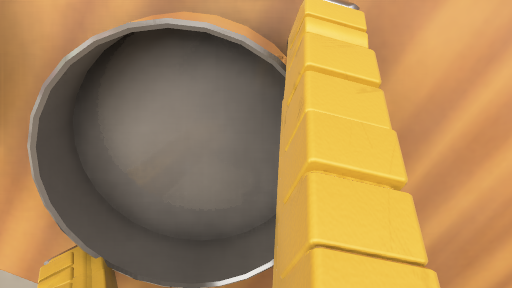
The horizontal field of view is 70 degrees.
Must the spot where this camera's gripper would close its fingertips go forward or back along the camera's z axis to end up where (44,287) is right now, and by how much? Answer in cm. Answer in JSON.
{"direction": "back", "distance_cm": 1.9}

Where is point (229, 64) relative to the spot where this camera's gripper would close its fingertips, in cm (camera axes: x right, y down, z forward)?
(-0.9, -5.4, -1.2)

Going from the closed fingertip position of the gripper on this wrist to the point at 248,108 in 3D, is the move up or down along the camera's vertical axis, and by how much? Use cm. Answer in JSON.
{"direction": "up", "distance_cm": 3.9}

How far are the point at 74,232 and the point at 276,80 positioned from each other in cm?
8.8

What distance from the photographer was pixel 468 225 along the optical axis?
0.531 feet

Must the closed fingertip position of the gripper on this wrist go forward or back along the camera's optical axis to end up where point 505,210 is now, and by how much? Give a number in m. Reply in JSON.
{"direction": "forward", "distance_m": 0.020}

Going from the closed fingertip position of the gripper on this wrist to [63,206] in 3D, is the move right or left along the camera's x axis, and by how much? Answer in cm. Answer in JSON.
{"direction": "left", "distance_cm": 6.7}

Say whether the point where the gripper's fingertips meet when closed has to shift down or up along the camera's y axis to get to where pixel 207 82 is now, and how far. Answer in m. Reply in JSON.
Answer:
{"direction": "up", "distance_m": 0.048}

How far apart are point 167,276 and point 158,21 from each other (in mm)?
92

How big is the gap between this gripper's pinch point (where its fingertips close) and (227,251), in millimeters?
23

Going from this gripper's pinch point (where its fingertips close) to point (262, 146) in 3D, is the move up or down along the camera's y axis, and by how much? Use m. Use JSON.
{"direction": "up", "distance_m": 0.025}

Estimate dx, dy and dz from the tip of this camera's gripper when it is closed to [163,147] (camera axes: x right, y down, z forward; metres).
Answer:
(-0.036, -0.025, 0.001)

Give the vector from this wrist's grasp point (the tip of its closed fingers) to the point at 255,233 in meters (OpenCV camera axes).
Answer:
(0.000, 0.011, 0.012)

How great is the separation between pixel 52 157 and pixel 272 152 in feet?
0.254

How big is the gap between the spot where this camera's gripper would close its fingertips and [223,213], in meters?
0.019

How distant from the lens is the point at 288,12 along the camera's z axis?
0.126m

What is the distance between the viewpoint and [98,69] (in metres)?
0.128

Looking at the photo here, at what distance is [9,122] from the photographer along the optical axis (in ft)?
0.465

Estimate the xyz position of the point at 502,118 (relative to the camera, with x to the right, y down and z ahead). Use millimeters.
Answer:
(96, -10, 141)

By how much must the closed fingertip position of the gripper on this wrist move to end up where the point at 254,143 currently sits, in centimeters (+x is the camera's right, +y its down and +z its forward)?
(-0.1, -2.6, 0.0)
